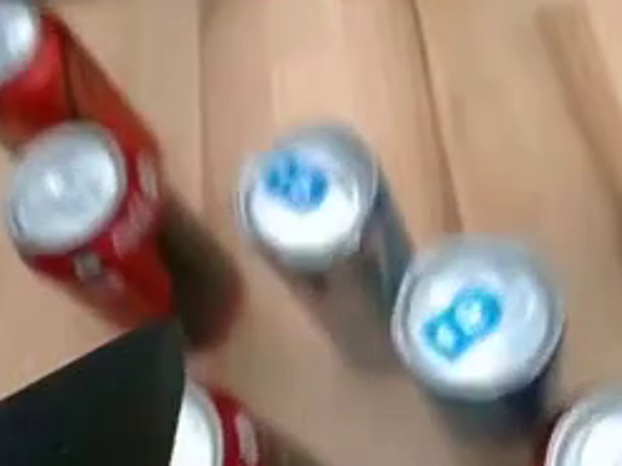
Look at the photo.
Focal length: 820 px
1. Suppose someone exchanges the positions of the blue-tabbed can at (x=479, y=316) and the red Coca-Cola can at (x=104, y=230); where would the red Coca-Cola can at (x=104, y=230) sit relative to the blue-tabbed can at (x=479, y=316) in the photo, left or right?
right
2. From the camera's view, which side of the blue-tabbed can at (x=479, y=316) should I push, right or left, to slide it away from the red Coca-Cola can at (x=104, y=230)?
left
